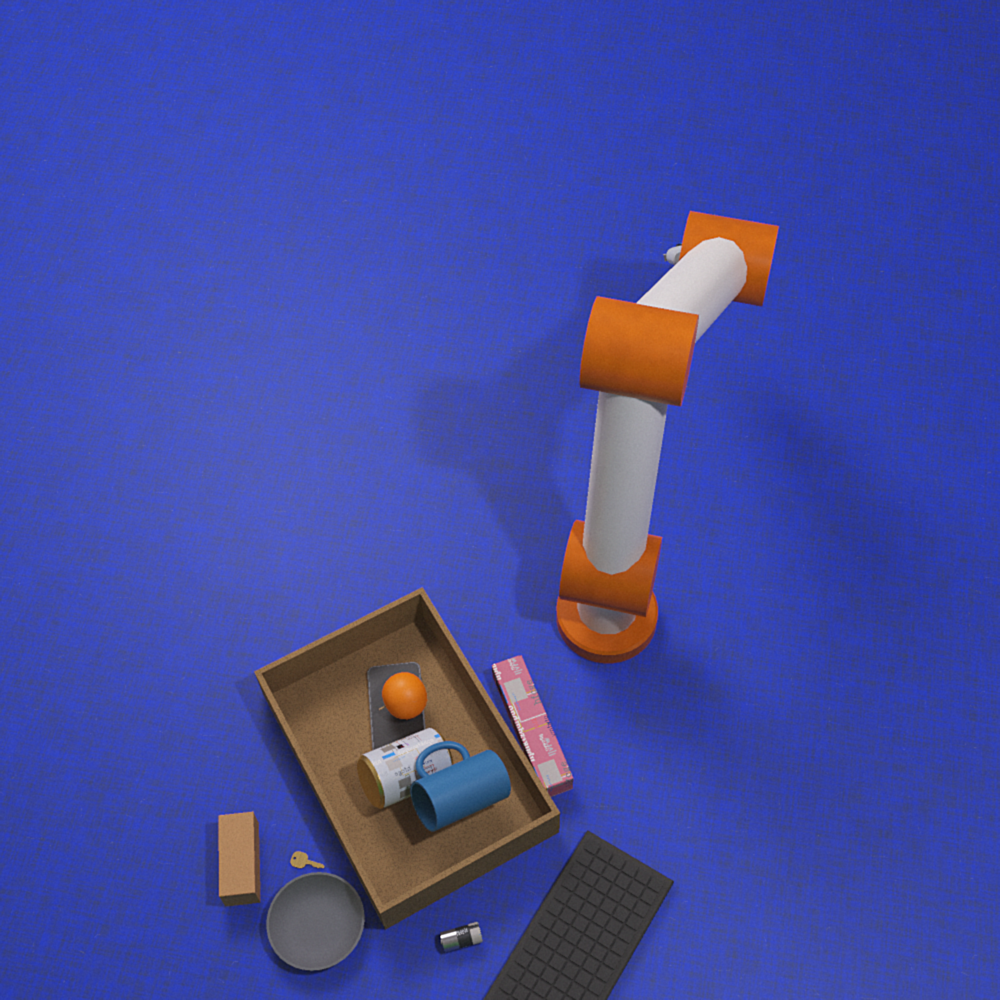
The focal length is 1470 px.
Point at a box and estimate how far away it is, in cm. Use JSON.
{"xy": [532, 725], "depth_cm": 198.9}
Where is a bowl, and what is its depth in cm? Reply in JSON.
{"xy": [315, 921], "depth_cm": 189.4}
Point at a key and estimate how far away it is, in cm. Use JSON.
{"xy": [303, 861], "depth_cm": 193.6}
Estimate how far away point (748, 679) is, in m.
2.061
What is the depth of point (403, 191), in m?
2.559
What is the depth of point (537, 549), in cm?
217.8
